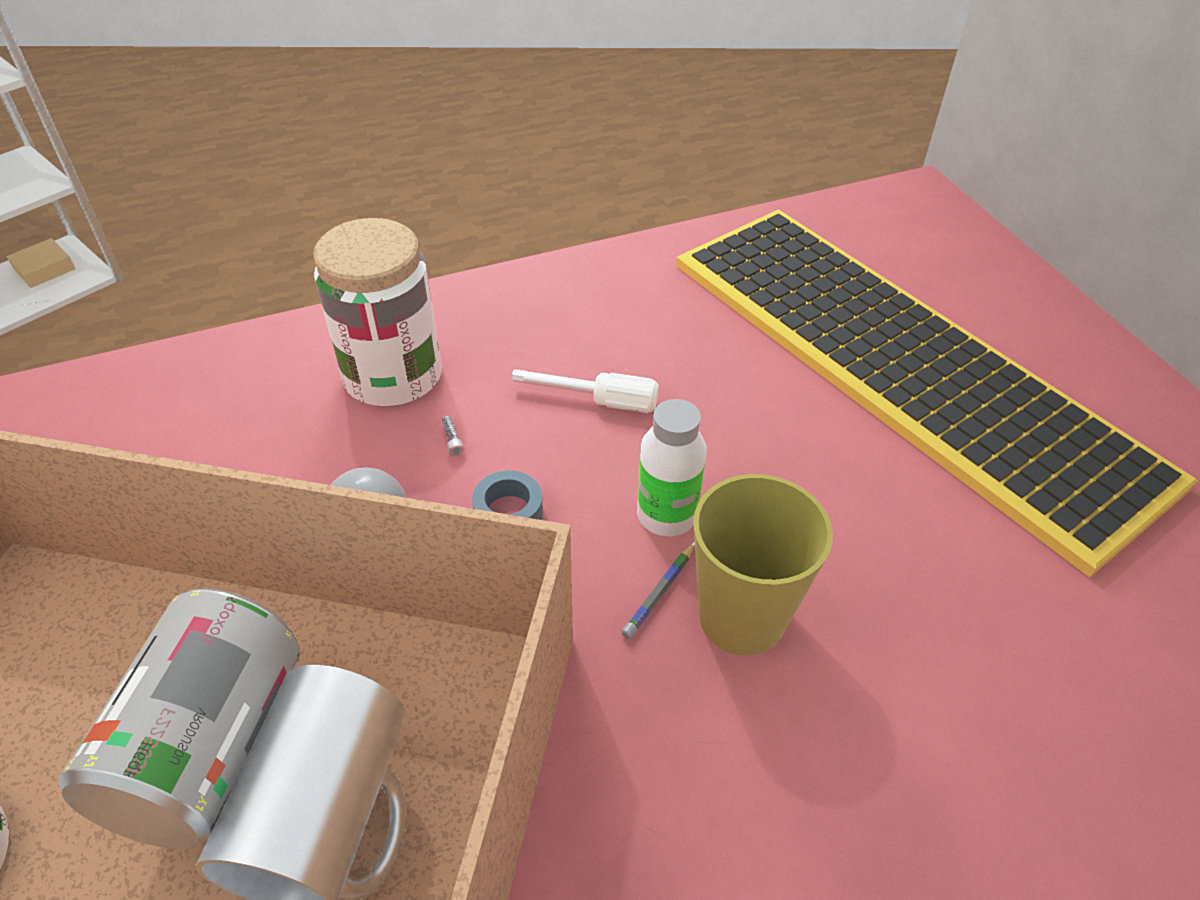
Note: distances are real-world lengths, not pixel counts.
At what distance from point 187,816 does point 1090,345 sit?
2.486 ft

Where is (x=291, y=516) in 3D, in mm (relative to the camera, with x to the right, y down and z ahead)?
(-182, 39, 547)

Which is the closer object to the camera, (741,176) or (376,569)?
(376,569)

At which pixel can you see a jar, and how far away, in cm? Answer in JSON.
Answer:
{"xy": [378, 310], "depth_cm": 66.2}

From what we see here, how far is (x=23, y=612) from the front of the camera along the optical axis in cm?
60.4

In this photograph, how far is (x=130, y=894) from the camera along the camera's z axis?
1.605ft

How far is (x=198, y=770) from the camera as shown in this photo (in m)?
0.434

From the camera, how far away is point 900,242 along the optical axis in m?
0.895

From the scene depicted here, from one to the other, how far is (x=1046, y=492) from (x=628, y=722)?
1.140 feet

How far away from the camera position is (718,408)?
2.430ft

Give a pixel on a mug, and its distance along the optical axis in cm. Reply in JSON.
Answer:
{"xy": [311, 793], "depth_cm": 43.6}

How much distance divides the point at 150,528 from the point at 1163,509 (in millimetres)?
688

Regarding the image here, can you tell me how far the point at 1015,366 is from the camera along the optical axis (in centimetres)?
75.2

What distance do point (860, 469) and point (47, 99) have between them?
2802mm

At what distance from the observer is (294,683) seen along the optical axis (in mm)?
476

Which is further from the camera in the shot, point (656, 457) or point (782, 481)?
point (656, 457)

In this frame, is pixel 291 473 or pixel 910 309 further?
pixel 910 309

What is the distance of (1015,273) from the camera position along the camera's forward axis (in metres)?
0.864

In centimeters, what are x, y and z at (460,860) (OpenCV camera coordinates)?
(-7.5, 22.2, 50.2)
